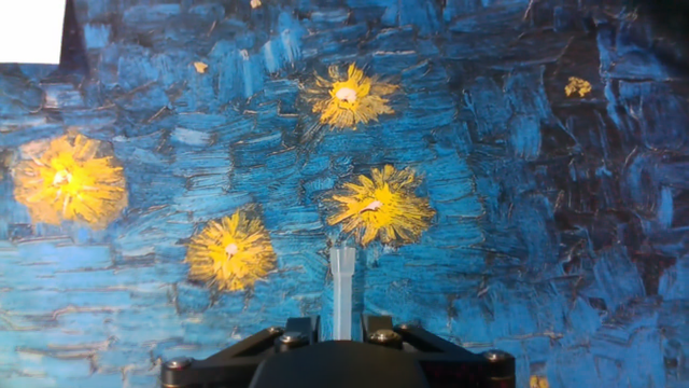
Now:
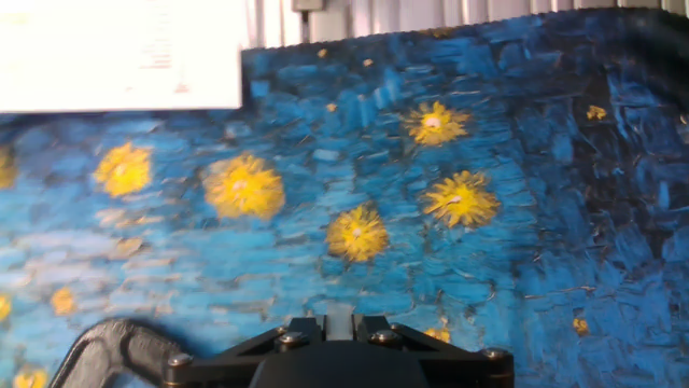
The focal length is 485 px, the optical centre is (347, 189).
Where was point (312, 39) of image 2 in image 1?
out of view
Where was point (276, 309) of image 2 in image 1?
[112, 357]
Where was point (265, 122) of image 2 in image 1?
[102, 86]
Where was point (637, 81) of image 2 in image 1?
[639, 43]
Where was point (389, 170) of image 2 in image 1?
[281, 162]
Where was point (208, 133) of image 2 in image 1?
[20, 99]
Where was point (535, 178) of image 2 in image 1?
[486, 178]
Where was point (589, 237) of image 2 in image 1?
[557, 264]
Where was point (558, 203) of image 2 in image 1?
[516, 214]
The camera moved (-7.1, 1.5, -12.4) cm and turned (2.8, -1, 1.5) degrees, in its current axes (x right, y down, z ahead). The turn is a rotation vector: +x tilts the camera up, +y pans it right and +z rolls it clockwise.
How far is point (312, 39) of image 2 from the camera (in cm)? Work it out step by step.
In image 1: out of view, so can't triangulate
Depth: about 42.1 cm
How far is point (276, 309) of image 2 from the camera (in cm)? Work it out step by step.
In image 1: (112, 357)
Lens distortion: small
Without the rotation = (112, 357) rotated by (-2.8, 1, -1.5) degrees = (123, 389)
Disparity in x = 123 - 276 = -153 px
Pixels from centre = 123 - 347 = -224 px
Depth = (focal length * move right - pixels from centre * move ahead) / disparity = (485 * (-7.1) - (-224) * (-12.4)) / (-153) = (-3443.5 - 2777.6) / (-153) = -6221.1 / (-153) = 40.7 cm
